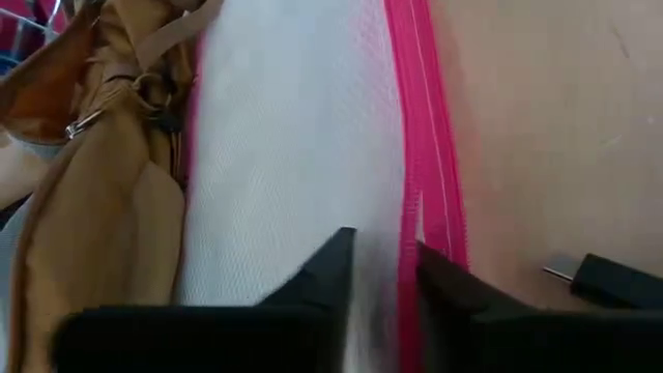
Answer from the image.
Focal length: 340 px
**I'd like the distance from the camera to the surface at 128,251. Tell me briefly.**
The estimated depth of the surface at 128,251 from the camera is 19.7 cm.

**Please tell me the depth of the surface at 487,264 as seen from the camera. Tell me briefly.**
The range from the camera to the surface at 487,264 is 10.5 cm.

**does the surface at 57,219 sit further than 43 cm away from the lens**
Nope.

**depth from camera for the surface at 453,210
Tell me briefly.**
The camera is separated from the surface at 453,210 by 11.8 cm.

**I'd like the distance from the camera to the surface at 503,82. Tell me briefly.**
Seen from the camera, the surface at 503,82 lies at a depth of 11.9 cm.

